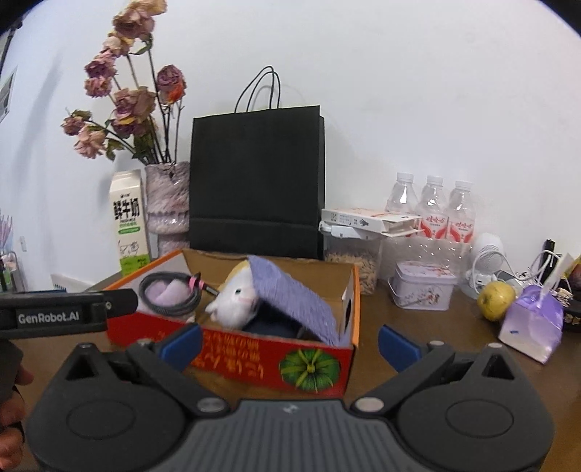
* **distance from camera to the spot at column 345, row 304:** 407 mm
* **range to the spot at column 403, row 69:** 408 mm
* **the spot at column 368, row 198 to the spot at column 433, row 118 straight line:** 223 mm
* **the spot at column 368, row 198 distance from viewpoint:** 519 mm
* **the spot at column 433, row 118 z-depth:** 429 mm
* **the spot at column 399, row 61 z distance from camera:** 403 mm
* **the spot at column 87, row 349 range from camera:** 69 mm
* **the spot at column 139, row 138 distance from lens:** 429 mm
